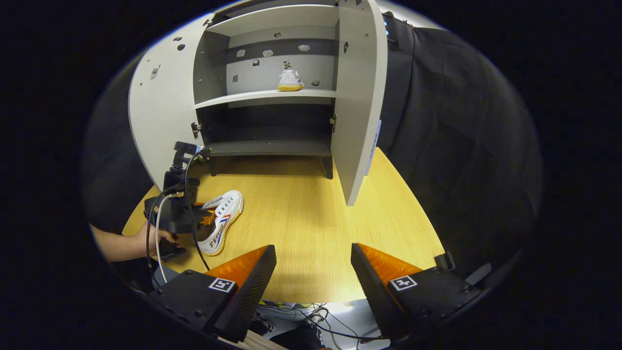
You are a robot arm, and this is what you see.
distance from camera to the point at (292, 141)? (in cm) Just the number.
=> 53.8
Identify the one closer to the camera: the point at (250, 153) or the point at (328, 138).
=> point at (250, 153)
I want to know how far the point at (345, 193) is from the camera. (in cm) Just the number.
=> 29.9
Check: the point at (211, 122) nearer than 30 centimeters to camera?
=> No
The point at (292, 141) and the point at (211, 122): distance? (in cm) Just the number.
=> 35.0
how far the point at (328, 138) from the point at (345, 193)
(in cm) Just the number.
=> 33.7
